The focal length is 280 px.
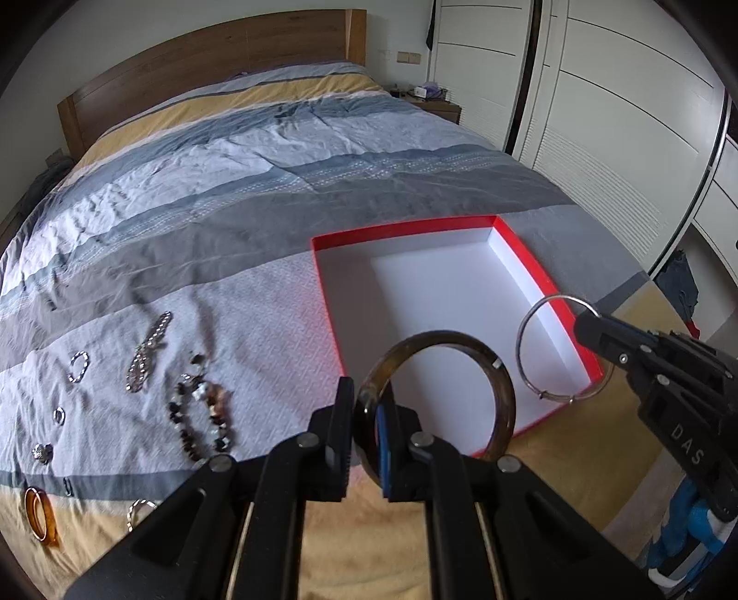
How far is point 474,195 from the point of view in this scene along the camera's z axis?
37.8cm

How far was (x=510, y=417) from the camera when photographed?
111 millimetres

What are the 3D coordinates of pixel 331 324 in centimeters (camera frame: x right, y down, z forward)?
(-2.7, 1.1, 22.8)

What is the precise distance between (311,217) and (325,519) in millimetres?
313

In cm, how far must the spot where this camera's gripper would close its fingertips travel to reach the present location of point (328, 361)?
9.3

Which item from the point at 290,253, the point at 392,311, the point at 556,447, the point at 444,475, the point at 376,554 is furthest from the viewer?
the point at 290,253

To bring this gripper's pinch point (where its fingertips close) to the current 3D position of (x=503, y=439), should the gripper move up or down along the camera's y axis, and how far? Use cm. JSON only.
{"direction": "down", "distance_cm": 2.4}

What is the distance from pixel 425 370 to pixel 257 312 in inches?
6.11

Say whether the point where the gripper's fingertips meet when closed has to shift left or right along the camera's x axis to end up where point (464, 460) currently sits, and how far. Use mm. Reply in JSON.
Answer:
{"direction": "right", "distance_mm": 30}

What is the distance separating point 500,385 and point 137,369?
291 mm

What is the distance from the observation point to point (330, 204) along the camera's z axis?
0.348m

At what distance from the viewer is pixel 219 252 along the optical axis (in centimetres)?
29.4

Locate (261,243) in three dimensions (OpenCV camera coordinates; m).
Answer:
(-0.119, -0.077, 0.302)

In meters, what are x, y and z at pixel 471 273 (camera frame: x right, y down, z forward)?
(0.109, -0.039, 0.276)

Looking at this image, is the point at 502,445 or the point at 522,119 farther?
the point at 522,119

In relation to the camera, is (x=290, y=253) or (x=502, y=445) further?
(x=290, y=253)

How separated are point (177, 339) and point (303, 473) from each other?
225 mm

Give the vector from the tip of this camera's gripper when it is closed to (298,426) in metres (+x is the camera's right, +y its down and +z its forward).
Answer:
(-0.048, 0.048, 0.057)

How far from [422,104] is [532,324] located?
155.0cm

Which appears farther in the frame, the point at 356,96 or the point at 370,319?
the point at 356,96

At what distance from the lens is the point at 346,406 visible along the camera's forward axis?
0.093 m

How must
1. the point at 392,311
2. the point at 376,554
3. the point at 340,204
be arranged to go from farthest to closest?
the point at 340,204, the point at 392,311, the point at 376,554

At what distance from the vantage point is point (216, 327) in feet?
0.763

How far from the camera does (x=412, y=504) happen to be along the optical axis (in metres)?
0.153

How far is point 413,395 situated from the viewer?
0.204 m

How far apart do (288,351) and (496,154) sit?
61.0 centimetres

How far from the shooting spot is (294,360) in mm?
218
